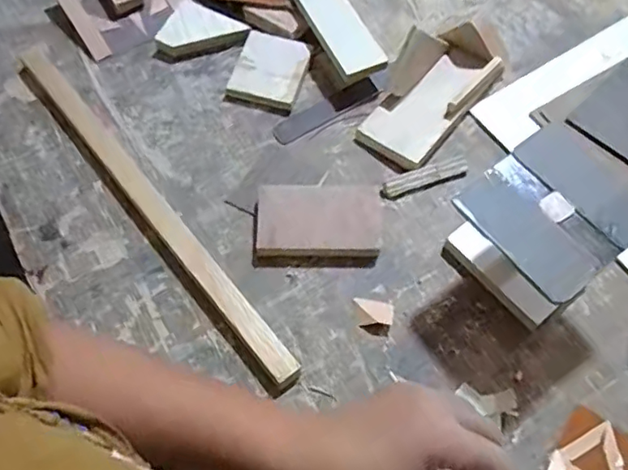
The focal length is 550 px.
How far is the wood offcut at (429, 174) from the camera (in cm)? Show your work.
Edge pixels: (380, 192), (467, 163)
True span ≈ 8.4 cm
Span in the image = sqrt((467 - 380)^2 + (192 - 163)^2) = 92 px
Distance = focal length * true span / span in the image = 550 * 8.4 / 92 = 50.2 cm
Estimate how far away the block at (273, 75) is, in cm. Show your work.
Edge pixels: (236, 61), (303, 79)
True span ≈ 6.9 cm
Span in the image = sqrt((303 - 236)^2 + (79 - 61)^2) = 69 px
Distance = focal length * true span / span in the image = 550 * 6.9 / 69 = 55.0 cm
